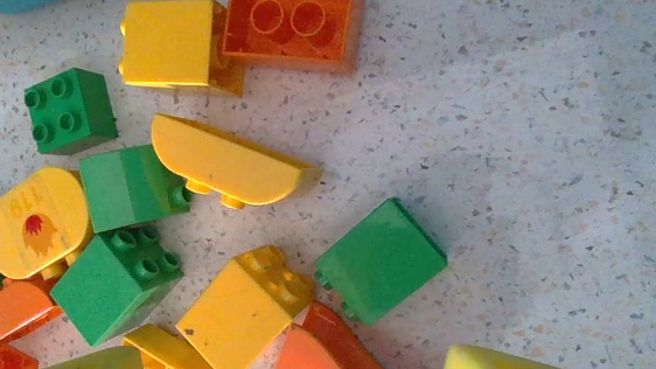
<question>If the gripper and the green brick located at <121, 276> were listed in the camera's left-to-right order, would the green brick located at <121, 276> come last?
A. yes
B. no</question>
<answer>B</answer>
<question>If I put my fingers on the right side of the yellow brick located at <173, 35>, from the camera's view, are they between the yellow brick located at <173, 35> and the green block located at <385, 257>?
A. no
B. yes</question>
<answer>B</answer>
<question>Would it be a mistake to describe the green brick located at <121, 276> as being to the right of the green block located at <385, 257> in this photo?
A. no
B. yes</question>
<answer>B</answer>
